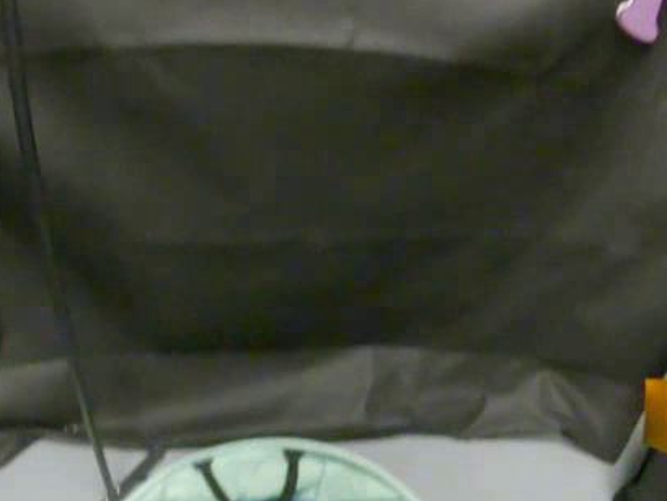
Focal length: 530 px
### what is distance of pixel (22, 307) to the camera
About 82.1 cm from the camera.

### Next, the distance between pixel (501, 98) and pixel (22, 307).
About 89.7 cm apart.

### Camera distance of pixel (424, 164)?
About 76.5 cm.

### Quick one: pixel (227, 204) or pixel (204, 79), which is farther out from the camera?
Pixel (227, 204) sits farther back.

